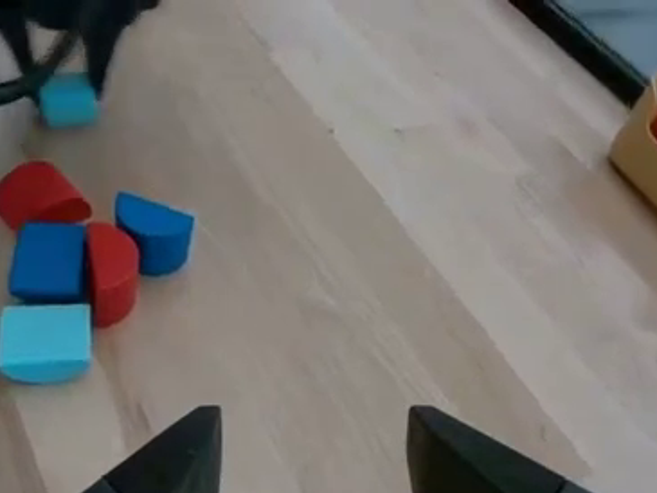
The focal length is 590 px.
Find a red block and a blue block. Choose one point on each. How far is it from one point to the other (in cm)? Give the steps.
Red block: pixel (36, 197), depth ~ 28.1 cm
Blue block: pixel (157, 225), depth ~ 27.3 cm
Gap across the image ~ 6.1 cm
Depth gap = 28.1 - 27.3 = 0.8 cm
Total distance = sqrt(gap across the image**2 + depth gap**2) = sqrt(6.1**2 + 0.8**2) = 6.2 cm
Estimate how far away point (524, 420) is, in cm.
29.4
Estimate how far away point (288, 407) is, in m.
0.269
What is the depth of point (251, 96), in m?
0.393
